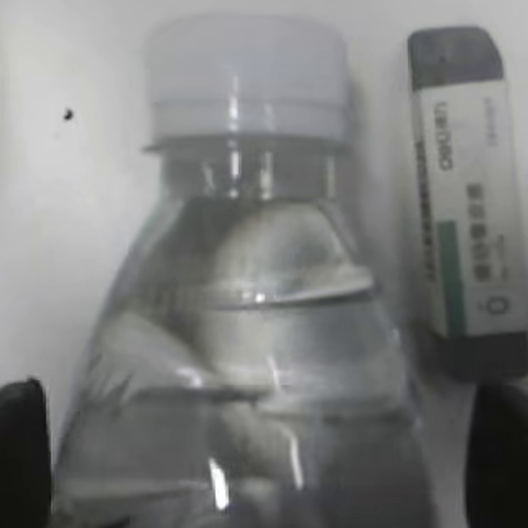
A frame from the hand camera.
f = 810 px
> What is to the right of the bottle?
an eraser in a paper sleeve
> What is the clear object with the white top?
a plastic bottle
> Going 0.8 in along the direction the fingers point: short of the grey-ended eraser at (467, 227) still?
Yes.
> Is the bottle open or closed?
The bottle is closed with its cap on.
